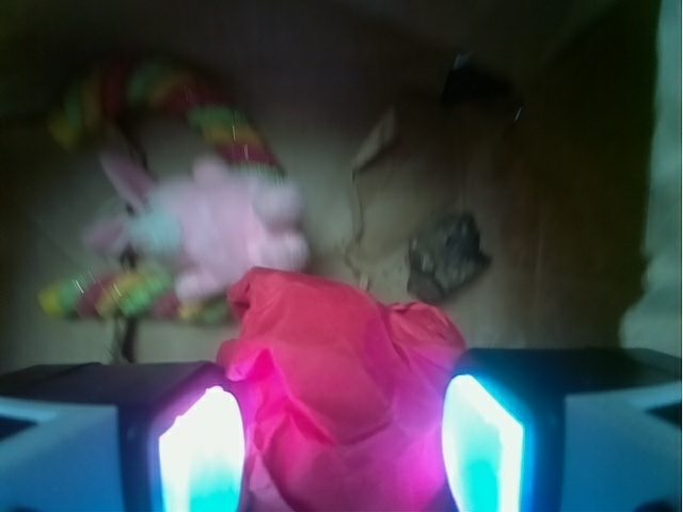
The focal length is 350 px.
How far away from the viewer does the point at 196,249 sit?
0.12 m

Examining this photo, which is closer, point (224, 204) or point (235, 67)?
point (224, 204)

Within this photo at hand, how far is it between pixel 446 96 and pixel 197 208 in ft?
0.39

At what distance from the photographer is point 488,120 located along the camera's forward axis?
0.479 feet

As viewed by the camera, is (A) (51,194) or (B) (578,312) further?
(A) (51,194)

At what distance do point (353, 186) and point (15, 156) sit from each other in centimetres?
15.8

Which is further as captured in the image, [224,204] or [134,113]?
[134,113]

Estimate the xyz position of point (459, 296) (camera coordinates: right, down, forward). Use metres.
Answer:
(0.062, 0.016, 0.162)

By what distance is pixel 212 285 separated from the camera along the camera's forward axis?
0.411ft

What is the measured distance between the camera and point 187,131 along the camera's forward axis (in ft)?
0.51

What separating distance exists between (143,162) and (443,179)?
0.442 ft

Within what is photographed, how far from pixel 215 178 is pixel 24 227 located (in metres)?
0.10

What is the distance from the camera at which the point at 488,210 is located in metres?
0.15

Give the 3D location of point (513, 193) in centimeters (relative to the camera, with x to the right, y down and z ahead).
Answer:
(7.9, -2.8, 14.5)

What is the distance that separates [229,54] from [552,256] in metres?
0.16

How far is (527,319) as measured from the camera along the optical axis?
14.7 centimetres

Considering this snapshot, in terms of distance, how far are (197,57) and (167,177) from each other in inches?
2.14

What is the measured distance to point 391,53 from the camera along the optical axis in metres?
0.15

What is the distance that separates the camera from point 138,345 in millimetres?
154

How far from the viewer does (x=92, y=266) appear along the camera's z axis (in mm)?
151

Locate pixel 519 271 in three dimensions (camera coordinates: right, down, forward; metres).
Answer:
(0.084, 0.005, 0.149)
